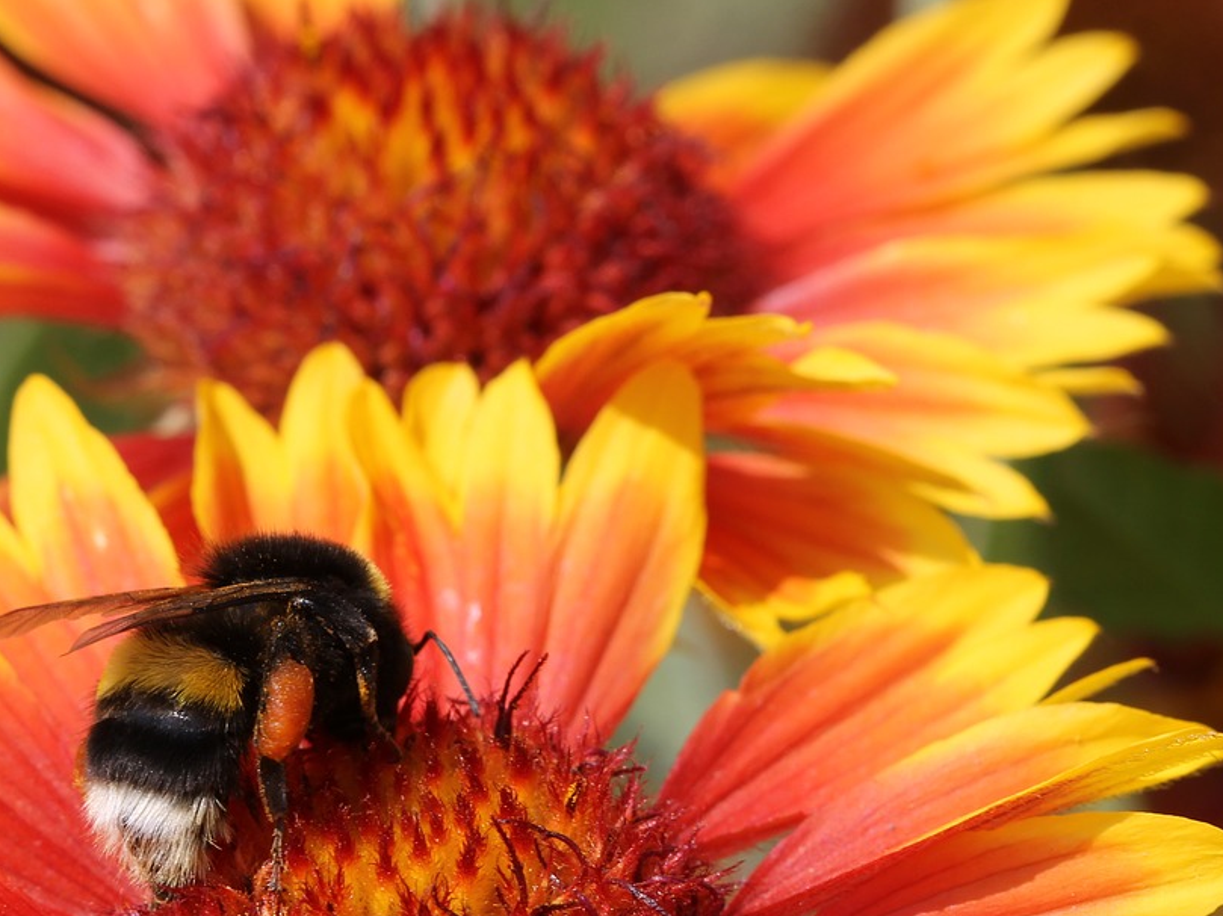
**Question:** Range to the bumblebee, in cm?
**Answer:** 15.1

